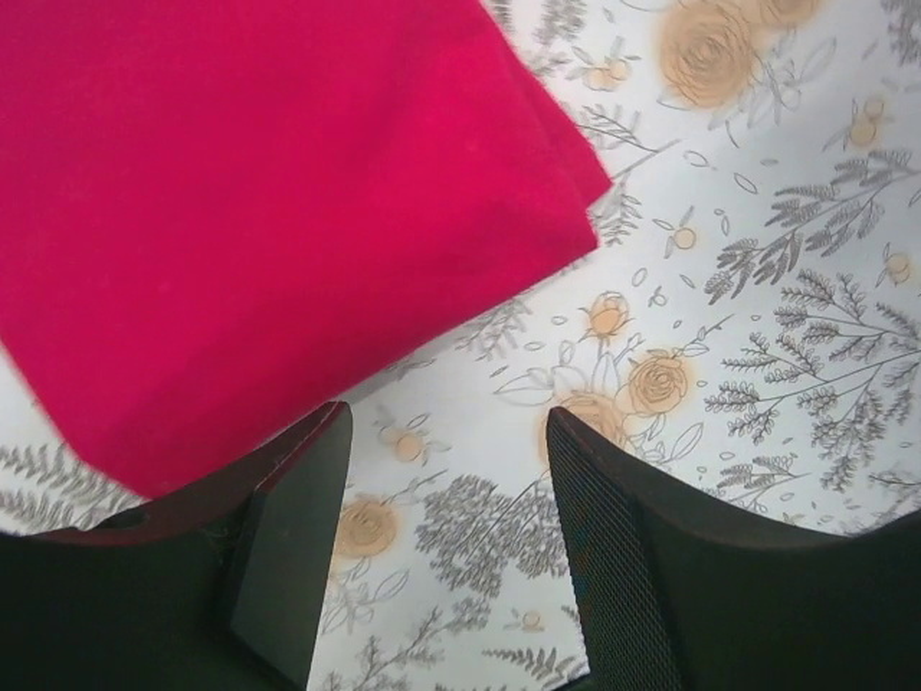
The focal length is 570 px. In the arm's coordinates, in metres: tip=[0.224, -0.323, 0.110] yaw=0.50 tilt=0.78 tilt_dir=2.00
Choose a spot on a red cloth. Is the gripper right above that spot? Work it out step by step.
Red cloth: at (261, 195)
Spot straight below the gripper: (431, 369)
Offset right in the image: about -0.062 m
Offset up in the image: about 0.068 m
Image right, in the arm's axes = (cos(yaw), sin(yaw)) = (cos(0.50), sin(0.50)) = (0.878, 0.479)
Image up, in the arm's axes = (-sin(yaw), cos(yaw)) = (-0.479, 0.878)
Move = offset right * image right + offset up * image up = -0.062 * (0.878, 0.479) + 0.068 * (-0.479, 0.878) = (-0.087, 0.030) m
New position = tip + move = (0.224, -0.323) + (-0.087, 0.030) = (0.137, -0.293) m
Distance to move = sqrt((-0.087)^2 + 0.030^2) = 0.092 m
Lined up (within 0.02 m)? 0.092 >= 0.02, so no
